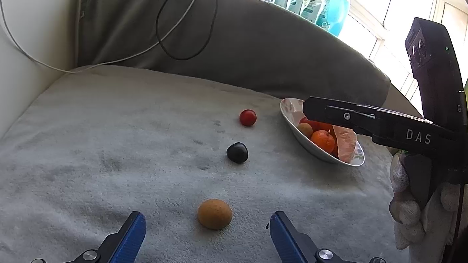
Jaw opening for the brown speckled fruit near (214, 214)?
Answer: 2.8 cm
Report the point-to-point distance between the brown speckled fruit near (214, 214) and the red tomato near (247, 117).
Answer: 17.5 cm
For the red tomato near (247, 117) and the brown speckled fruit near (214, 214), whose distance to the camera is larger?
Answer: The red tomato
